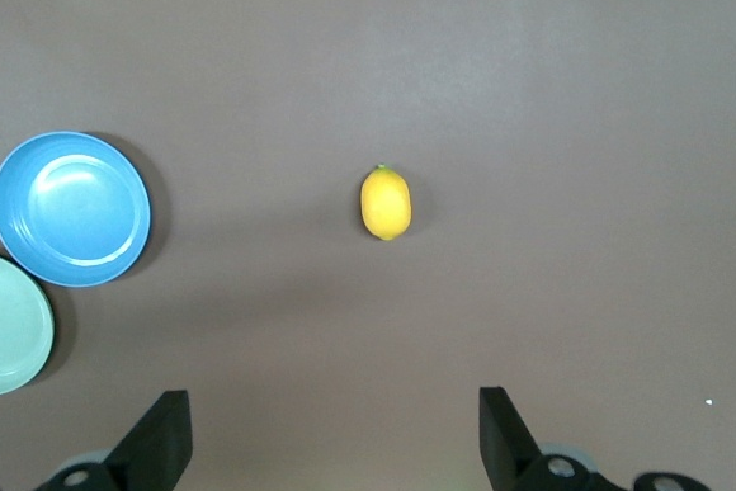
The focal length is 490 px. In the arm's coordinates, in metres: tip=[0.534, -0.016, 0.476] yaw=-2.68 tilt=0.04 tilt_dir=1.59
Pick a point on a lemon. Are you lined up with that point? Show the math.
Lemon: at (383, 194)
Going straight down, the gripper lands at: (362, 211)
Offset right in the image ≈ 0.025 m
Offset up in the image ≈ 0.022 m
Image right, in the arm's axes = (cos(yaw), sin(yaw)) = (cos(-2.68), sin(-2.68)) = (-0.895, -0.445)
Image up, in the arm's axes = (-sin(yaw), cos(yaw)) = (0.445, -0.895)
Move = offset right · image right + offset up · image up = 0.025 · (-0.895, -0.445) + 0.022 · (0.445, -0.895) = (-0.013, -0.031) m
Goal = tip + move = (0.534, -0.016) + (-0.013, -0.031) = (0.521, -0.047) m
Distance to move = √((-0.013)² + (-0.031)²) = 0.034 m
Lined up (within 0.02 m)? 0.034 ≥ 0.02, so no
